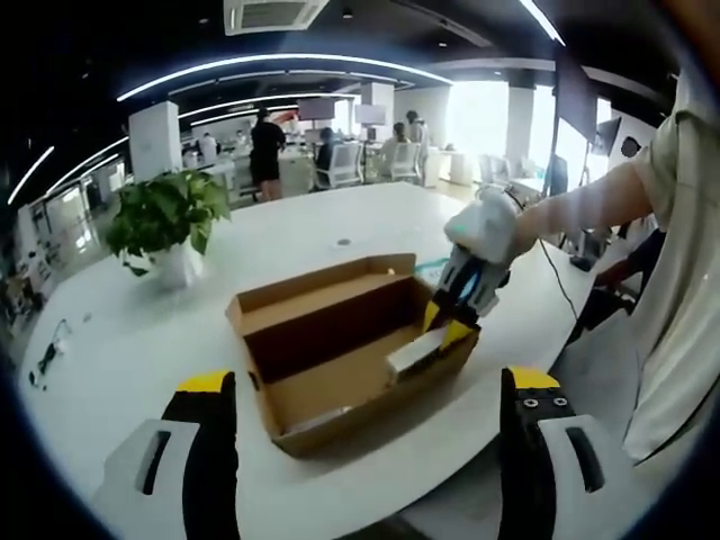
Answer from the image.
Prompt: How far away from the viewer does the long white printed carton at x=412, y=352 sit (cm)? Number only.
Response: 29

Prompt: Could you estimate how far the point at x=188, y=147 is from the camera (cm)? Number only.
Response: 420

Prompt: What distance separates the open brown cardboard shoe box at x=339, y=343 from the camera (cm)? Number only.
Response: 37

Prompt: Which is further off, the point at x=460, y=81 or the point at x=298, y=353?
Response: point at x=460, y=81

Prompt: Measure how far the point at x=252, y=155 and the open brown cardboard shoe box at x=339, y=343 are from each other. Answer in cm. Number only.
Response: 274

